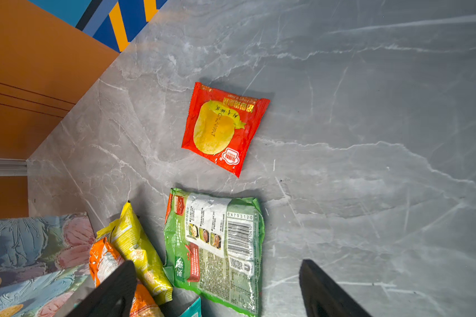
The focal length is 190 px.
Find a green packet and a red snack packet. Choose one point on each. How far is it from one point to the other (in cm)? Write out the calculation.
Green packet: pixel (215, 228), depth: about 22.0 cm
Red snack packet: pixel (224, 115), depth: about 22.1 cm
Difference across the image: about 12.4 cm
Depth difference = 22.1 - 22.0 = 0.1 cm
Straight-line distance = sqrt(difference across the image^2 + depth difference^2) = sqrt(12.4^2 + 0.1^2) = 12.4 cm
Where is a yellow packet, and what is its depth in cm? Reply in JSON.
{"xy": [125, 234], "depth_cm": 27.0}
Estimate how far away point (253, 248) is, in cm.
19.7
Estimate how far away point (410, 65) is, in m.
0.148
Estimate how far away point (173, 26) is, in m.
0.294
